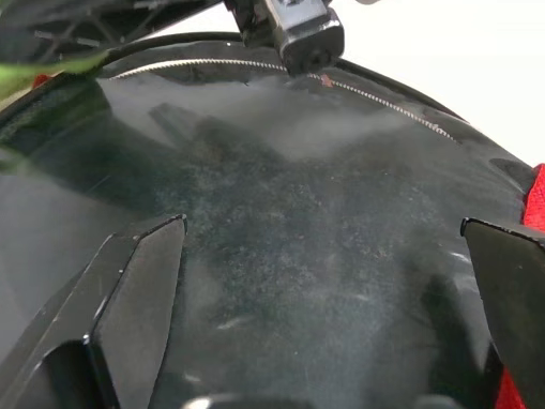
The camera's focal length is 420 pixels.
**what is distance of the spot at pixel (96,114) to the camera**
Roughly 136 mm from the viewpoint.

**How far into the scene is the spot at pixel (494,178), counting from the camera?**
That's 142 mm.

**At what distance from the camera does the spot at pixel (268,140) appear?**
Depth: 139 mm.

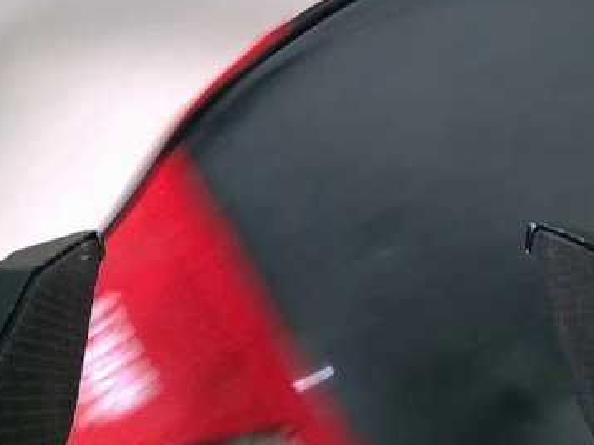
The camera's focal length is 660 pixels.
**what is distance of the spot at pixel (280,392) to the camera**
Roughly 157 mm from the viewpoint.

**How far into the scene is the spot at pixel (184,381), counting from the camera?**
That's 164 mm.

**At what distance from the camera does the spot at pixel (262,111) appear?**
Depth: 204 mm.

